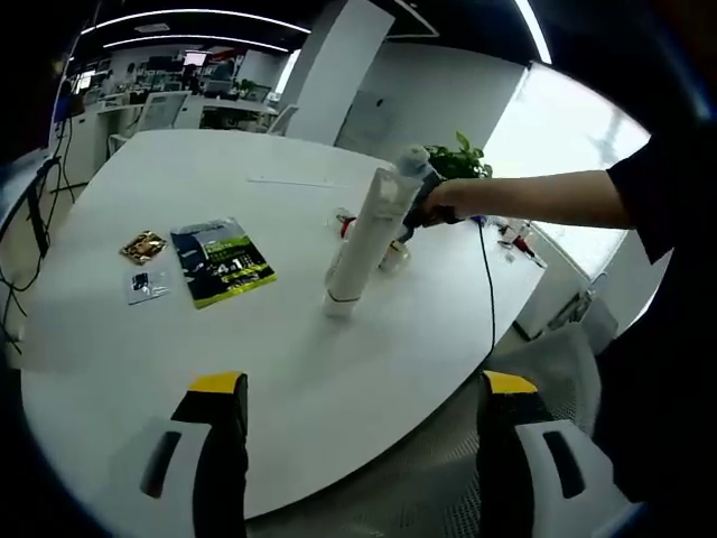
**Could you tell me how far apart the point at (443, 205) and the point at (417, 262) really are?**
About 18.7 centimeters.

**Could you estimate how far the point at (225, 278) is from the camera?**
About 26.5 centimeters.

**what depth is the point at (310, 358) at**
About 23.9 centimeters.

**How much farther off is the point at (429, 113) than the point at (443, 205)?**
About 216.7 centimeters.

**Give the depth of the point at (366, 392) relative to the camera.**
About 23.1 centimeters.

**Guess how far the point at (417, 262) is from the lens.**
About 50.3 centimeters.

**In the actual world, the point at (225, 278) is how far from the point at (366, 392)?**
About 21.8 centimeters.

